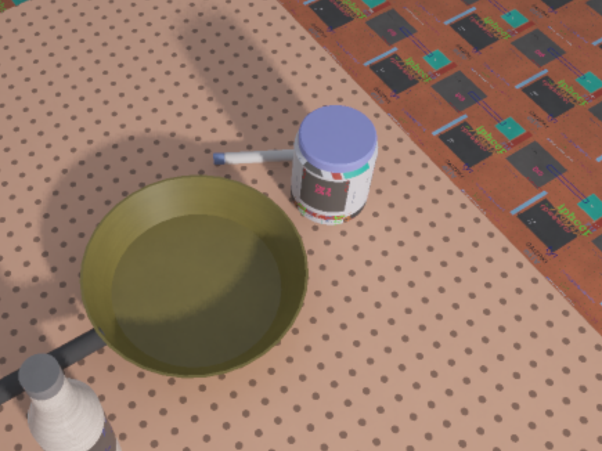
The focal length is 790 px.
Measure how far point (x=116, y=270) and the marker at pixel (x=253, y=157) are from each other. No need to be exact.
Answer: 0.21 metres
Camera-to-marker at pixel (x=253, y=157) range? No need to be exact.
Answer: 0.95 metres
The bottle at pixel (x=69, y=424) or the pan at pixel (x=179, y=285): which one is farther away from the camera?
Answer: the pan
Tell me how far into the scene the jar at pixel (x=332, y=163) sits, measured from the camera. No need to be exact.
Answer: 0.82 metres
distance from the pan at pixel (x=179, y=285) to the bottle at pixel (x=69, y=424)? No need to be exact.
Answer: 0.27 metres
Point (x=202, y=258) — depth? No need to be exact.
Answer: 0.88 metres
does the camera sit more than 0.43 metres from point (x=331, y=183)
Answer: yes
